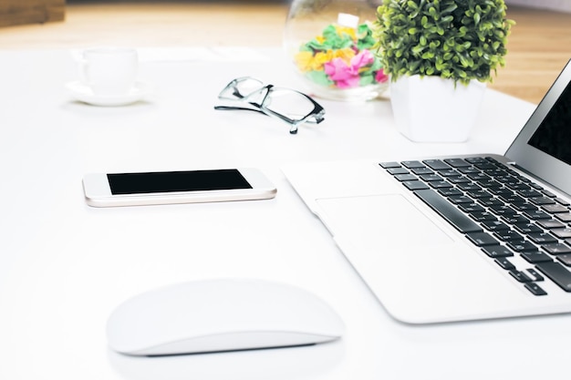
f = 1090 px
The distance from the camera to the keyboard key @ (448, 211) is 73.4 centimeters.
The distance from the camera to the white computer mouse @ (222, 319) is 58.0 centimeters.
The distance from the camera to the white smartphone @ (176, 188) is 78.0 centimeters.
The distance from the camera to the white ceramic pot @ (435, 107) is 94.8 centimeters.
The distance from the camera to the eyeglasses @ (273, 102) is 109.0 centimeters.
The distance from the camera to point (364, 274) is 65.6 centimeters.
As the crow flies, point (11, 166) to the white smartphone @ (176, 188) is 14.8 centimeters.
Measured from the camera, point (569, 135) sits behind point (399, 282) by 17.0 centimeters.
